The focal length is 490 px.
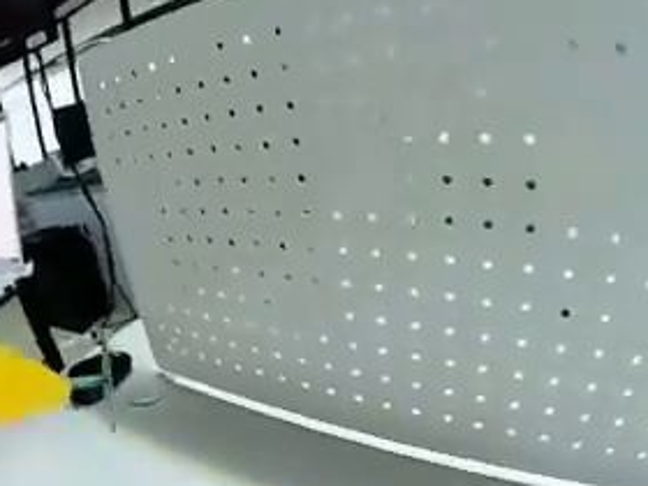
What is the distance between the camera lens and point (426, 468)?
0.359m

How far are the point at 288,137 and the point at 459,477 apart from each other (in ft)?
0.948

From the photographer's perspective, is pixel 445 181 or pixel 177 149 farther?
pixel 177 149

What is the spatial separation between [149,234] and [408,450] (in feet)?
1.018

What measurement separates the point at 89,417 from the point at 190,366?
0.446 ft

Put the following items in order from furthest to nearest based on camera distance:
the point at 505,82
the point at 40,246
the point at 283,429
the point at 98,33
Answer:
1. the point at 98,33
2. the point at 40,246
3. the point at 283,429
4. the point at 505,82

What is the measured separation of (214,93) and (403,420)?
0.293 meters

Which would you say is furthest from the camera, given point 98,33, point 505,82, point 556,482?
point 98,33

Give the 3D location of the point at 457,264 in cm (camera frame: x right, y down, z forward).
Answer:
(8.4, 1.3, 30.0)

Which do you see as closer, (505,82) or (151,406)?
(505,82)

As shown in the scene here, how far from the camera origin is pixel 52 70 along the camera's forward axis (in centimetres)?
428.6

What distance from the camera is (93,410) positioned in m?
0.487

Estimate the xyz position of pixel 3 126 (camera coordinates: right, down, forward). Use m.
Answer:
(-0.474, -0.189, 0.605)

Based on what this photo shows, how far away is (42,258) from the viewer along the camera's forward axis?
237.7 centimetres

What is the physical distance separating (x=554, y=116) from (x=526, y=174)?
3.7 centimetres

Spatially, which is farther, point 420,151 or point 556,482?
point 556,482

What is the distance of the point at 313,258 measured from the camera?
357mm

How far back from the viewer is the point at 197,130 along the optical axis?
0.369 m

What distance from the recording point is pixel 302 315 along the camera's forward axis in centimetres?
38.5

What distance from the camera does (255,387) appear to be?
0.450 meters

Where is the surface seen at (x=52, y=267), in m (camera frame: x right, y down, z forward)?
(-1.498, 0.101, 2.404)

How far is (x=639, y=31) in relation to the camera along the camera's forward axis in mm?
195

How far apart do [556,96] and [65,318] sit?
9.214ft
